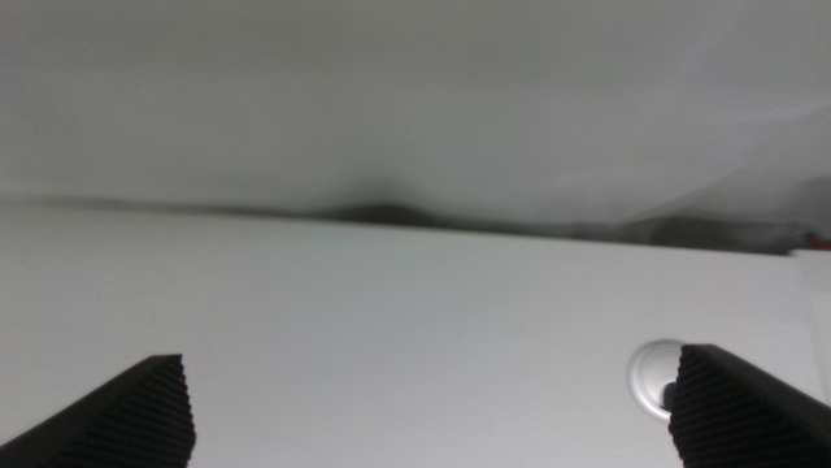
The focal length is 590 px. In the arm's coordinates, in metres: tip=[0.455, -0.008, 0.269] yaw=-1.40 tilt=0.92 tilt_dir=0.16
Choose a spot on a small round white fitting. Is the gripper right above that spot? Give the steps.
Small round white fitting: pixel (658, 377)
Going straight down, the gripper lands: below the image
Offset right in the image ≈ 0.157 m
Offset up in the image ≈ 0.096 m
Image right, in the arm's axes = (cos(yaw), sin(yaw)) = (cos(-1.40), sin(-1.40)) = (0.170, -0.985)
Image up, in the arm's axes = (-sin(yaw), cos(yaw)) = (0.985, 0.170)
Move = offset right * image right + offset up * image up = 0.157 * (0.170, -0.985) + 0.096 * (0.985, 0.170) = (0.121, -0.138) m
Goal = tip + move = (0.455, -0.008) + (0.121, -0.138) = (0.576, -0.146) m
Distance to move = sqrt(0.121^2 + (-0.138)^2) = 0.184 m
Lined up (within 0.02 m)? 0.184 >= 0.02, so no
